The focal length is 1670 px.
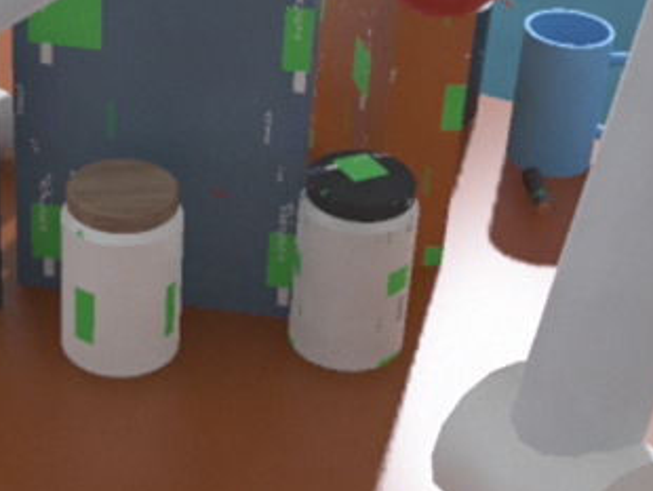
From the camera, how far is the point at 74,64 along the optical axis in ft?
3.372

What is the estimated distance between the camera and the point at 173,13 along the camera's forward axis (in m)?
1.003

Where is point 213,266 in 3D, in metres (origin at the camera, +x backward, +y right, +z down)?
(-1.096, -0.074, 0.014)

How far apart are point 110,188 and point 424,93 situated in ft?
0.756

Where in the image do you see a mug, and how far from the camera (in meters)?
(561, 91), 1.265 meters

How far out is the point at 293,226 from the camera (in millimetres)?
1074

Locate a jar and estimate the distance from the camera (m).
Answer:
[121,266], 0.991 m

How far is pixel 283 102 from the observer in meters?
1.027

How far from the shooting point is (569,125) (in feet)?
4.202

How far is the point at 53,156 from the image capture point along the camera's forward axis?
1.065 m

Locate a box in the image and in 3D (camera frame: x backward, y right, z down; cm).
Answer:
(186, 87), at (-102.9, -8.7, -9.8)

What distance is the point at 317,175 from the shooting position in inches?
40.16

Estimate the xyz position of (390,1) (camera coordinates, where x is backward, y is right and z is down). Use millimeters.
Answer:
(-1080, 41, -158)

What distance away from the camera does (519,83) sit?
50.78 inches
